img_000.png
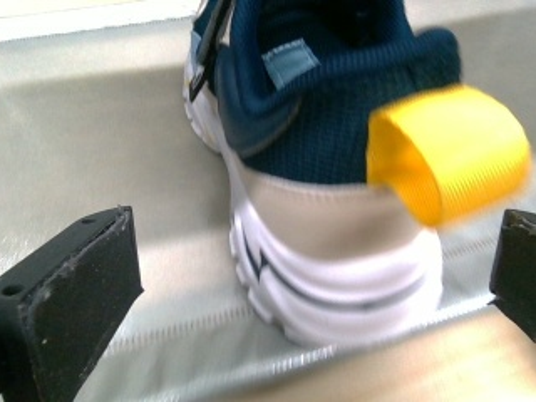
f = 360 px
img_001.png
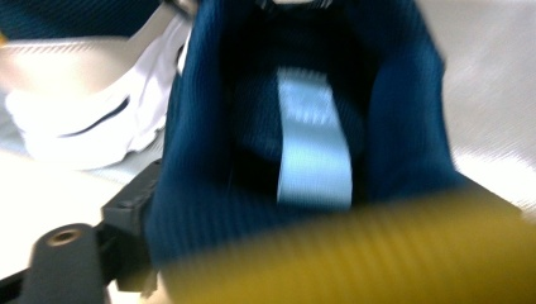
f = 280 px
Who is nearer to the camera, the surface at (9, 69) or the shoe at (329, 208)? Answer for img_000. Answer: shoe at (329, 208)
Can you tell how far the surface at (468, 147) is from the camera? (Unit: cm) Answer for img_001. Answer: 14.6
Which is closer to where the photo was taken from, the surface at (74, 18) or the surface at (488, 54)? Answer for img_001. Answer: surface at (74, 18)
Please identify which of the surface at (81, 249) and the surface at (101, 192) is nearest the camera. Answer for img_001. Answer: surface at (81, 249)
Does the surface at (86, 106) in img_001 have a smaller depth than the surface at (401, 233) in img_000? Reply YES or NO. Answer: NO
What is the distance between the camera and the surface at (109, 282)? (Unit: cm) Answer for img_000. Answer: 7.9
